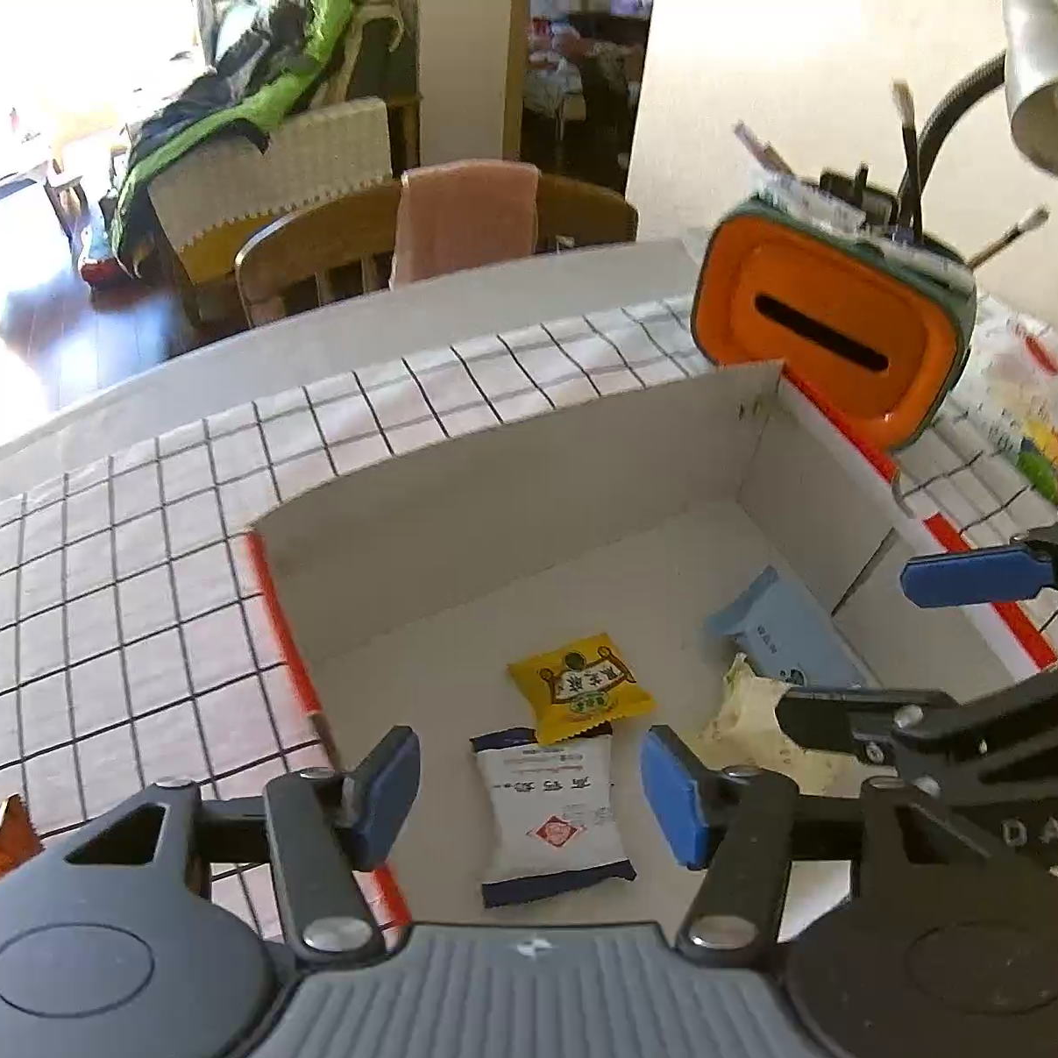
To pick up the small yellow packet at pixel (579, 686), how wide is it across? I'd put it at 0.048 m.
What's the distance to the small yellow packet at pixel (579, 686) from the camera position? I'd say 0.292 m.
